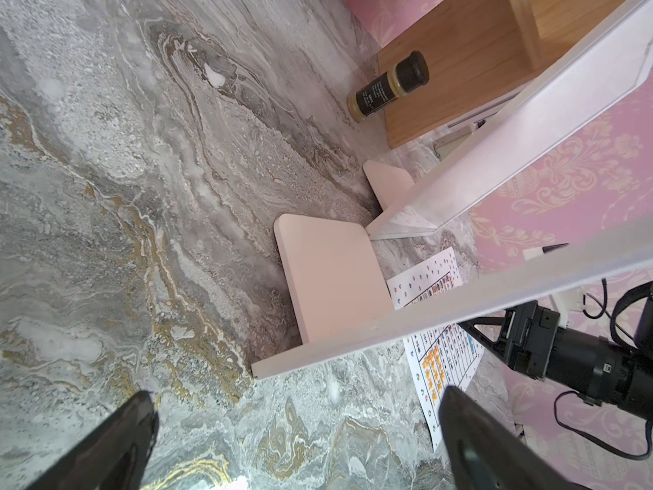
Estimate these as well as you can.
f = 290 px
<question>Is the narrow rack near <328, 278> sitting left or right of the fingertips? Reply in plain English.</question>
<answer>The narrow rack near <328, 278> is positioned to the gripper's right.</answer>
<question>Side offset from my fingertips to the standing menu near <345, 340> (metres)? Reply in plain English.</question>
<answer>The lateral move that lines the hand up with the standing menu near <345, 340> is 0.025 m right.</answer>
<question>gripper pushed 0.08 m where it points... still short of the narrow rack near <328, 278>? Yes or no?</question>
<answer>yes</answer>
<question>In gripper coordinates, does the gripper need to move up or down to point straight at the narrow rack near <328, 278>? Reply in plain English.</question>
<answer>In the gripper's own frame, pointing straight at the narrow rack near <328, 278> requires the gripper to move down.</answer>
